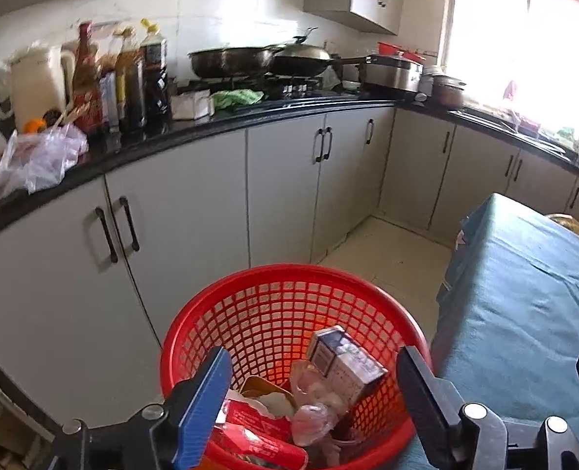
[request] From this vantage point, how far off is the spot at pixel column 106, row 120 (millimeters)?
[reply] About 564 millimeters from the camera.
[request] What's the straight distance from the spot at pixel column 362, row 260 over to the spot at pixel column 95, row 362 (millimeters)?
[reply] It's about 1255 millimeters.
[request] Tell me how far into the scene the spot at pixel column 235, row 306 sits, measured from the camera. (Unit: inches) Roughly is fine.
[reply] I'd say 11 inches.
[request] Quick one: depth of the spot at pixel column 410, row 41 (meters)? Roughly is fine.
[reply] The depth is 1.69 meters.
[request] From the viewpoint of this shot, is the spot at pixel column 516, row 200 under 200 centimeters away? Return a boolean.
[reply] True
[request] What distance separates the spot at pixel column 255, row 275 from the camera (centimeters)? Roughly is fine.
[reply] Depth: 28 centimeters.
